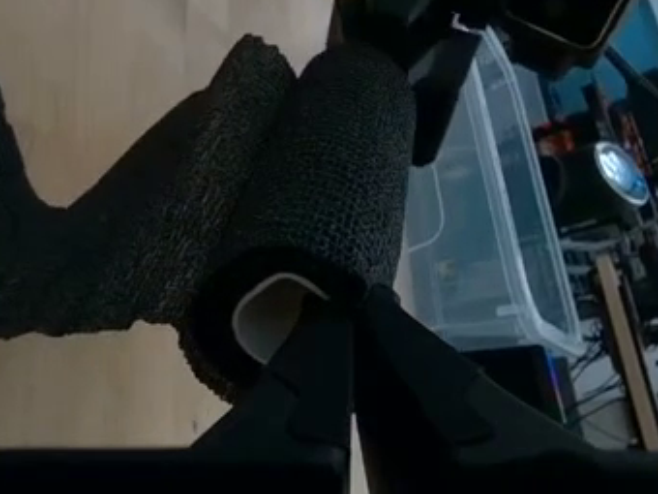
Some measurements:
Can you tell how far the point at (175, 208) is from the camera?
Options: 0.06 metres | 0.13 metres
0.13 metres

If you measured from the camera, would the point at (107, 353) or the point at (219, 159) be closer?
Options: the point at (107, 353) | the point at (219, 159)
the point at (219, 159)

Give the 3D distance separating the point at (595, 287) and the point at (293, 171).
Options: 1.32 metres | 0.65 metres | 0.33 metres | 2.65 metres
2.65 metres

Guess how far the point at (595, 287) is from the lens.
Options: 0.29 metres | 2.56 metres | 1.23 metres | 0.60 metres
2.56 metres

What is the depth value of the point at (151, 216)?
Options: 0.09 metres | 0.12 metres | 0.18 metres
0.12 metres

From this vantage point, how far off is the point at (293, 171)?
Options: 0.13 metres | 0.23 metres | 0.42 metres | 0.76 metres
0.13 metres

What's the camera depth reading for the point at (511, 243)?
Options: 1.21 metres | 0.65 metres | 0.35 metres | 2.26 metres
0.35 metres

